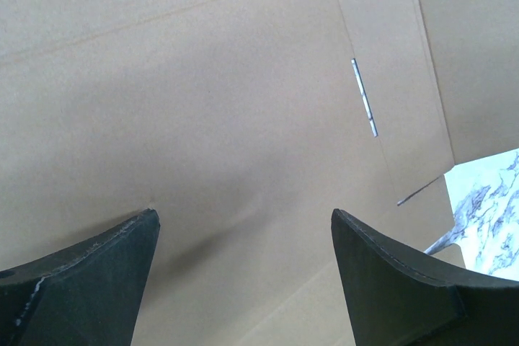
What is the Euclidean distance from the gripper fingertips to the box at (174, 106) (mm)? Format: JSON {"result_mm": 64}
